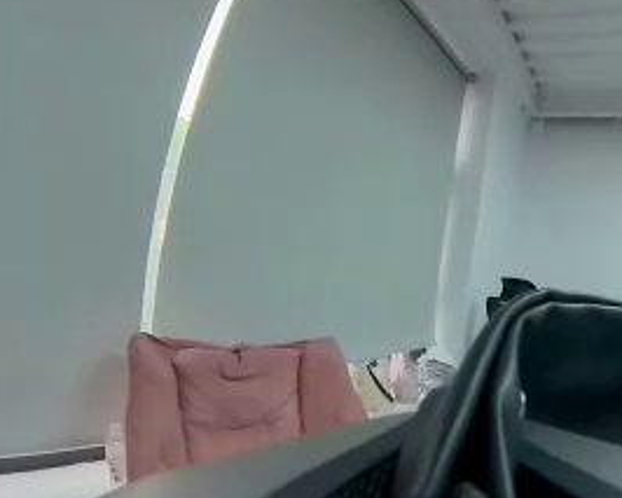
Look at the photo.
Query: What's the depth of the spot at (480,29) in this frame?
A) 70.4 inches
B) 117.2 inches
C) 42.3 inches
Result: A
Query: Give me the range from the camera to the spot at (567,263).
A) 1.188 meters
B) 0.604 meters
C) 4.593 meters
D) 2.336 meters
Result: D
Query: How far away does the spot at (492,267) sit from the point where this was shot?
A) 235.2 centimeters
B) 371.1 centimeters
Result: A
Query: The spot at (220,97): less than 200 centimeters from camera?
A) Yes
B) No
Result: A
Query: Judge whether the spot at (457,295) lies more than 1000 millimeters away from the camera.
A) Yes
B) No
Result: A
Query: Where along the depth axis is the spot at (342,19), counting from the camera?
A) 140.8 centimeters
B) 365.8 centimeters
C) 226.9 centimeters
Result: A
